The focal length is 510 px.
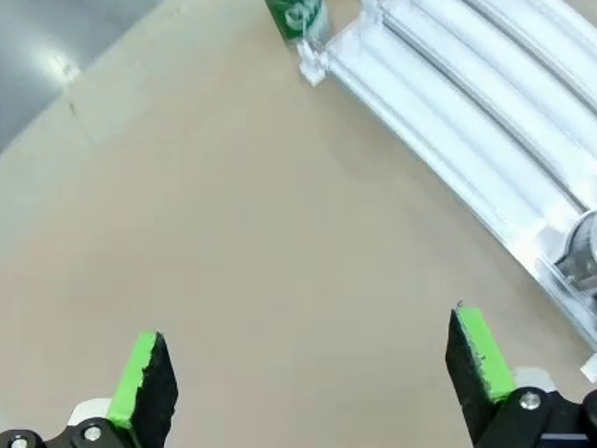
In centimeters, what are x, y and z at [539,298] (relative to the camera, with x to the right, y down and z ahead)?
(19.4, 6.2, 38.0)

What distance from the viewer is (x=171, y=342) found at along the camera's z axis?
0.445 metres

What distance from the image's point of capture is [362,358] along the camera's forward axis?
1.329 ft

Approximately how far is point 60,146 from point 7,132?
404mm

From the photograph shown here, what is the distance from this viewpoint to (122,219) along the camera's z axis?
1.585 ft

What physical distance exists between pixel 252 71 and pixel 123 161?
159mm

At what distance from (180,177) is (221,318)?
14.0 cm

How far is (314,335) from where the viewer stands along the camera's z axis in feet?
1.370

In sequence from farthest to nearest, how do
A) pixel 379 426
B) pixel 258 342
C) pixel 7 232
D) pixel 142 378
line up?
pixel 7 232, pixel 258 342, pixel 379 426, pixel 142 378

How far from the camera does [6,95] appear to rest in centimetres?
179.7

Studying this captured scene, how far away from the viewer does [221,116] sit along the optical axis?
18.87 inches

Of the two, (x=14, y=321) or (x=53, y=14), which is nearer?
(x=14, y=321)

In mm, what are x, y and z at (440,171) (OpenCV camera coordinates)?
(118, -42, 413)

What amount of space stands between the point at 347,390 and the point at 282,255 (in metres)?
0.127

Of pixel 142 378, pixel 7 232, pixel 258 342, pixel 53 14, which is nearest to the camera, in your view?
pixel 142 378

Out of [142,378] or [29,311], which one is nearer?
[142,378]

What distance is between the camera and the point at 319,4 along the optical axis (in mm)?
430

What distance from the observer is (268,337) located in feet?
1.398

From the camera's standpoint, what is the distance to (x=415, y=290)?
1.332 feet

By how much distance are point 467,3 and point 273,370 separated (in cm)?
37.9

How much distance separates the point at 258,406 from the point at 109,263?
0.199m

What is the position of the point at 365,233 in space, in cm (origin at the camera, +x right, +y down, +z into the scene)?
(5.6, 0.8, 42.5)
